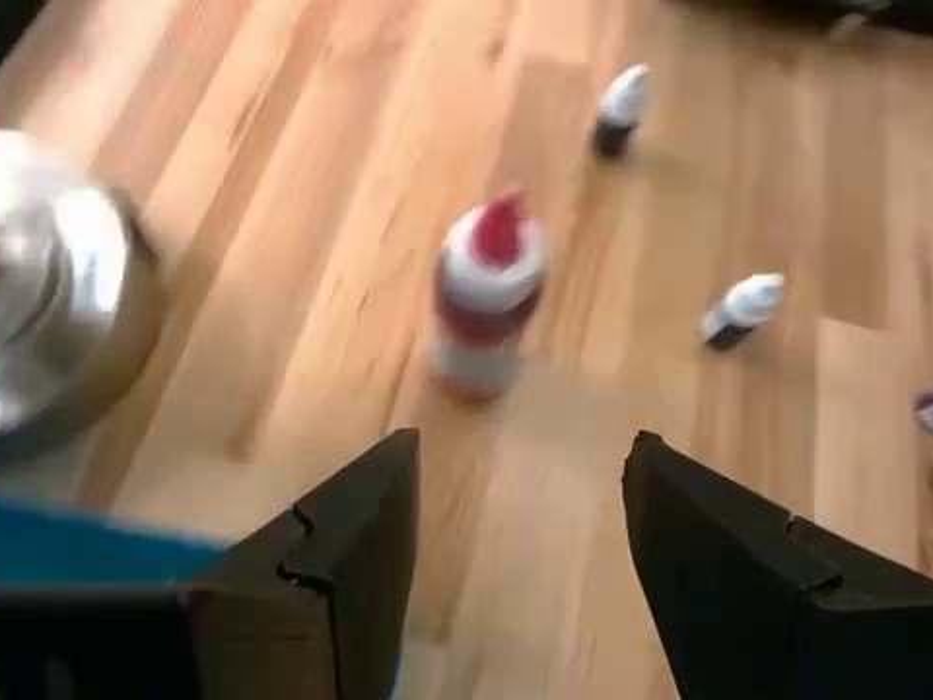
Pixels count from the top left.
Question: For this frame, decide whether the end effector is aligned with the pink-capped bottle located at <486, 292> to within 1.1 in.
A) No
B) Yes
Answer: B) Yes

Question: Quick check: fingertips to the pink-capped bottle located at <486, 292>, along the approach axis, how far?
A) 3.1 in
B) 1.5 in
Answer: A) 3.1 in

